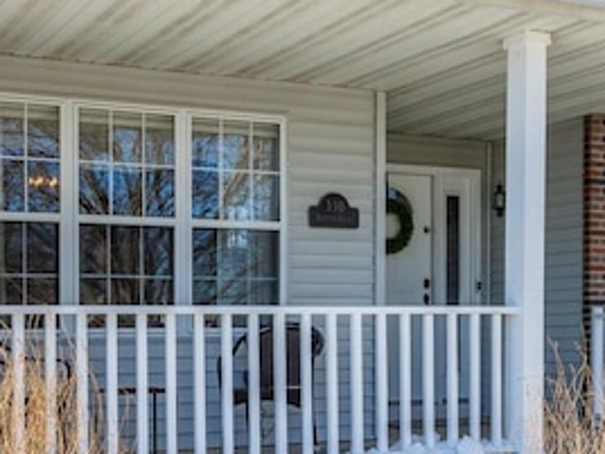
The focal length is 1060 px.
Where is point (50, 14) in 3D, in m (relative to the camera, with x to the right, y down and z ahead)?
(-1.43, -1.20, 6.05)

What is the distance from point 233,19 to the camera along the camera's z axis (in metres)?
6.17

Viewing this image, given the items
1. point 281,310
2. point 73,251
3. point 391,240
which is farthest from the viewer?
point 391,240

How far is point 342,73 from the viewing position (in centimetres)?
761

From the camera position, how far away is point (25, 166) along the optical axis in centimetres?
705

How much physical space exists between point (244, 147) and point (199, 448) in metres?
2.86

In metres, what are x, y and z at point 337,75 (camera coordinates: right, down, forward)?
(0.25, -1.09, 7.69)

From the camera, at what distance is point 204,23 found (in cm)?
626

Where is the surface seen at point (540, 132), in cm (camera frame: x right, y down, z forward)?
(144, -57, 640)

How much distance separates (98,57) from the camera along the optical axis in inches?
278

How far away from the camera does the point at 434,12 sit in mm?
6072

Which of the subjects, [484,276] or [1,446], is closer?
[1,446]

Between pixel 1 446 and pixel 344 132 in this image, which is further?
pixel 344 132

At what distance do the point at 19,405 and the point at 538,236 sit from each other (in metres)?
3.37

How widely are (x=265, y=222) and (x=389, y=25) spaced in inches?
80.6

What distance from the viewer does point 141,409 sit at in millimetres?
5313

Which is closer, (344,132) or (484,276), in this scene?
(344,132)

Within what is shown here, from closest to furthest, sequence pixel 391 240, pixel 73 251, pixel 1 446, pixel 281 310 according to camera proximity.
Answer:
pixel 1 446 → pixel 281 310 → pixel 73 251 → pixel 391 240

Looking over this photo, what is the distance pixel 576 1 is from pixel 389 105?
107 inches

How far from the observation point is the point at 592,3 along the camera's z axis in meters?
5.99

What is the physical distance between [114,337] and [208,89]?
274 centimetres

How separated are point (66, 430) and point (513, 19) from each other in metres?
3.40

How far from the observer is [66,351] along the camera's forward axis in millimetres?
6728
